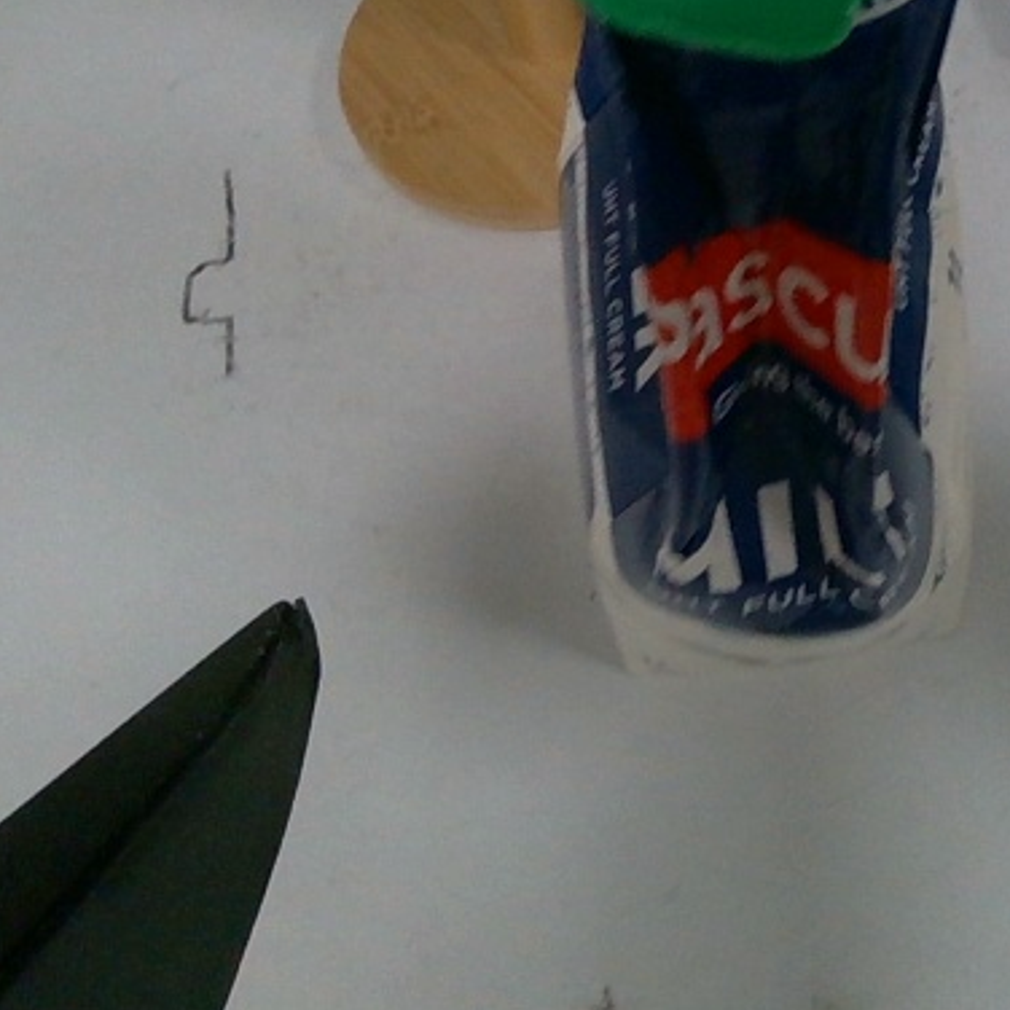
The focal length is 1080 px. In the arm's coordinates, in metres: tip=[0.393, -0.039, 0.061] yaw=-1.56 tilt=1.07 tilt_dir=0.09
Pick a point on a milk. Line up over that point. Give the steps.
Milk: pixel (758, 345)
Where the gripper would land: (757, 840)
Offset right in the image ≈ 0.004 m
Offset up in the image ≈ 0.019 m
Image right, in the arm's axes = (cos(yaw), sin(yaw)) = (cos(-1.56), sin(-1.56)) = (0.011, -1.000)
Image up, in the arm's axes = (-sin(yaw), cos(yaw)) = (1.000, 0.011)
Move = offset right · image right + offset up · image up = 0.004 · (0.011, -1.000) + 0.019 · (1.000, 0.011) = (0.019, -0.004) m
Goal = tip + move = (0.393, -0.039) + (0.019, -0.004) = (0.412, -0.043) m
Distance to move = √(0.019² + (-0.004)²) = 0.019 m
Lined up before moving (within 0.02 m)? 0.019 < 0.02, so yes
